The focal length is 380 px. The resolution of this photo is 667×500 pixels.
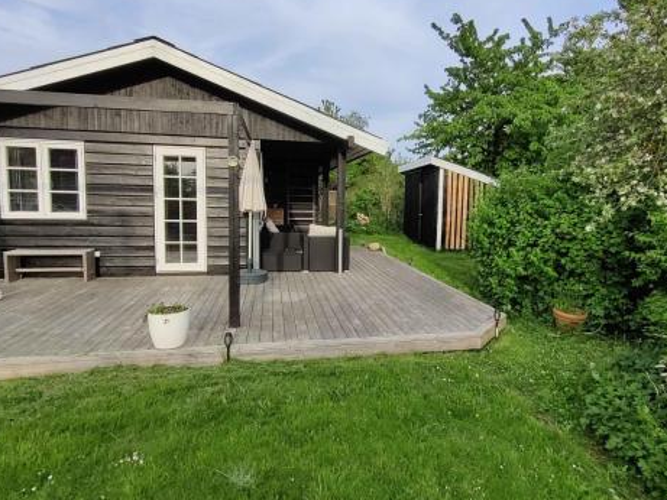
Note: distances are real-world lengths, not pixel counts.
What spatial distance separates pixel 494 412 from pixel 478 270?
3091 mm

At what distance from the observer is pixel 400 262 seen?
814 cm

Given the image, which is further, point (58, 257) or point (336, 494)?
point (58, 257)

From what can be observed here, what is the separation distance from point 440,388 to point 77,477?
235 centimetres

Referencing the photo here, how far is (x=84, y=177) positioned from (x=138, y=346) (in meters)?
4.13

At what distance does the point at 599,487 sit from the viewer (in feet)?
6.57

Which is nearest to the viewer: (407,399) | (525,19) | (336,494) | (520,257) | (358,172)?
(336,494)

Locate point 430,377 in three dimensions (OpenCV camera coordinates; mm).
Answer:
(820, 1062, 3210)

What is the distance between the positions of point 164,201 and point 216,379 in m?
4.35

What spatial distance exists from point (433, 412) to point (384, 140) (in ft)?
16.0

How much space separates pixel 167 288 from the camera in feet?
19.2

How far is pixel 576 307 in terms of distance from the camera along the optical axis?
14.4 feet

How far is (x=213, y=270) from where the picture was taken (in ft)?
22.3

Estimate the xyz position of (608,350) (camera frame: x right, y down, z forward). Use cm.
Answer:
(283, 102, 382)

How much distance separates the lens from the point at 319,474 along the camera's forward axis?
2075mm

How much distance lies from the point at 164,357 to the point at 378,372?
1.84 metres

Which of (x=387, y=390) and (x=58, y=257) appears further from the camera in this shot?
(x=58, y=257)

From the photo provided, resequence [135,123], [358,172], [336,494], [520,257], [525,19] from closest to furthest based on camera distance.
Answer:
[336,494] → [520,257] → [135,123] → [525,19] → [358,172]

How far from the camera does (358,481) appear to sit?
2.01 meters

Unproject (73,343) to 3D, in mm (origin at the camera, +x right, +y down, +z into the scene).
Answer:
(-2328, 826, 3610)

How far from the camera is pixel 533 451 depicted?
7.51ft

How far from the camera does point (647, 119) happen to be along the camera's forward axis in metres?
4.79

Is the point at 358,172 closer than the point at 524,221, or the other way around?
the point at 524,221
